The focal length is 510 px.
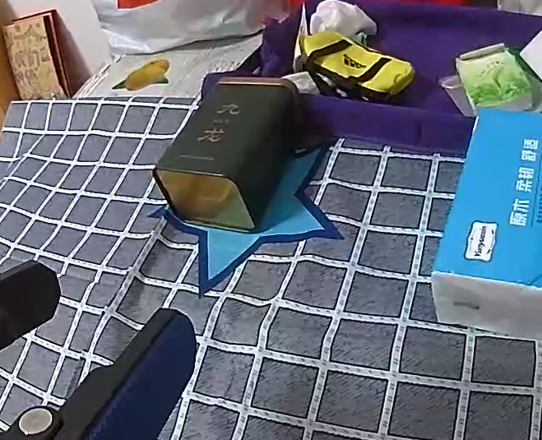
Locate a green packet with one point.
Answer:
(492,81)

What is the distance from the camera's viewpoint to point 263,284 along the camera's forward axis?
14.20 inches

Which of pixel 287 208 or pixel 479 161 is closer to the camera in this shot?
pixel 479 161

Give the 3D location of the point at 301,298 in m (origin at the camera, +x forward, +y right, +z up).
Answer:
(0.340, 0.019, -0.053)

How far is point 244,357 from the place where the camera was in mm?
323

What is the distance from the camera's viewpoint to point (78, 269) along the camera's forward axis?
416 millimetres

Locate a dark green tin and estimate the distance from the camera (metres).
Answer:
[227,155], 0.370 metres

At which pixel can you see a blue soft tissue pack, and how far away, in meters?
(521, 221), 0.264 meters

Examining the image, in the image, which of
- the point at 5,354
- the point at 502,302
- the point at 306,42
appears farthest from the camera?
the point at 306,42

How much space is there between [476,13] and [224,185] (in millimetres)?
346

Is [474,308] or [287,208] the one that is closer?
[474,308]

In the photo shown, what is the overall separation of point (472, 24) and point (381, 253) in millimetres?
313

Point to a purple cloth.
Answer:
(400,109)

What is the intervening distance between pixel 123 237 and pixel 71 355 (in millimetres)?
115

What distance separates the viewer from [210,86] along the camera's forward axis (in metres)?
0.468

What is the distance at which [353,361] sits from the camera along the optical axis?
0.300 m

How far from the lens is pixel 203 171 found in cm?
36.7

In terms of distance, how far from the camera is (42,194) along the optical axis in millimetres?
507

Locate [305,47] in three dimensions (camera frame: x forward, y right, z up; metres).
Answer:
(0.458, 0.028, 0.161)

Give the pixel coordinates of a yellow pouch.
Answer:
(356,70)

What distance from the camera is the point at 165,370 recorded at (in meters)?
0.106

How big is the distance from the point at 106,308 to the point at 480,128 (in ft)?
1.003
